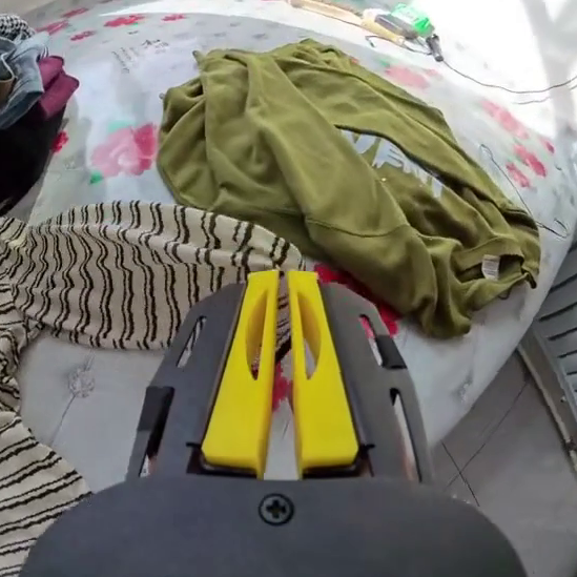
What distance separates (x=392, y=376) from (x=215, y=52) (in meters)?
0.702

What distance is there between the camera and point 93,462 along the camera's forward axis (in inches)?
8.33

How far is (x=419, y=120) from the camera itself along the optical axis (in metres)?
0.487

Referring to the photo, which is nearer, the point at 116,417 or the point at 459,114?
the point at 116,417

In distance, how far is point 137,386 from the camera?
252 millimetres

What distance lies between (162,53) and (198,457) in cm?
78.1

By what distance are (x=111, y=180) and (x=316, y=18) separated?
2.907 feet

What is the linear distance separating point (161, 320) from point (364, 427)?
9.57 inches

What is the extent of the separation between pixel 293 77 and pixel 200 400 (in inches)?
22.75

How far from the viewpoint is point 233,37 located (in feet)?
1.897

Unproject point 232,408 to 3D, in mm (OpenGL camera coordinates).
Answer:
(-13, -30, -69)

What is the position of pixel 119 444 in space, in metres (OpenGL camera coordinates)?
(-0.155, -0.147, -0.227)

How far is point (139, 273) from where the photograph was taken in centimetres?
26.3

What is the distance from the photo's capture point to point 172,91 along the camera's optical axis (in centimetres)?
38.3

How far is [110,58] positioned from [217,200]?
56.9 centimetres

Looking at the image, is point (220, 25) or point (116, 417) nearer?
point (116, 417)

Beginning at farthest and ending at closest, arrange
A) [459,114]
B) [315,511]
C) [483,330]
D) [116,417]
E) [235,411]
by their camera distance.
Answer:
[459,114], [483,330], [116,417], [235,411], [315,511]

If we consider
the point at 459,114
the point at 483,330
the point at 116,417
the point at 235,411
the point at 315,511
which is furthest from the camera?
the point at 459,114

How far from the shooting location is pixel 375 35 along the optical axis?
725 millimetres

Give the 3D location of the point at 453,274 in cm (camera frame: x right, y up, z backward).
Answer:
(19.9, 1.6, -32.8)

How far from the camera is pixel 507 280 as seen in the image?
1.143 ft

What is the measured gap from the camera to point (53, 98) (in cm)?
30.7

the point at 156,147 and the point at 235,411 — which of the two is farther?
the point at 156,147
